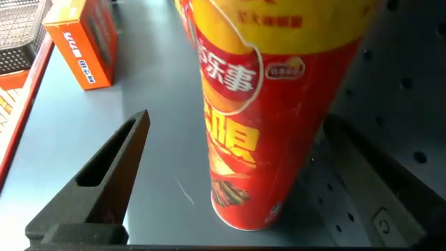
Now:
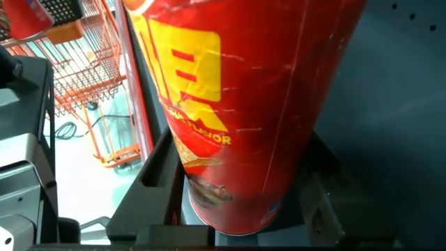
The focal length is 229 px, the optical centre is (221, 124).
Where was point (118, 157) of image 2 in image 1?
hidden
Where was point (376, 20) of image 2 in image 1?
hidden
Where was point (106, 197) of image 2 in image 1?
hidden
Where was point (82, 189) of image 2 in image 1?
hidden
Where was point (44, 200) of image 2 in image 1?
out of view
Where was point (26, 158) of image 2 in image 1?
out of view
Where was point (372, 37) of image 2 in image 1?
hidden
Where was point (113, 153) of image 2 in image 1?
hidden
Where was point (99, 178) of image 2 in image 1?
hidden
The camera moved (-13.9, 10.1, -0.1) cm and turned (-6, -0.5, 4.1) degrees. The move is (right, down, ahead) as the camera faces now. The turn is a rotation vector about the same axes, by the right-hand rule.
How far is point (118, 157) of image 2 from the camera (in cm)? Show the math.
In image 1: hidden, so can't triangulate
Depth: about 118.8 cm
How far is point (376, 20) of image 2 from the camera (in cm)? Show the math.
In image 1: hidden, so can't triangulate
Depth: about 28.3 cm
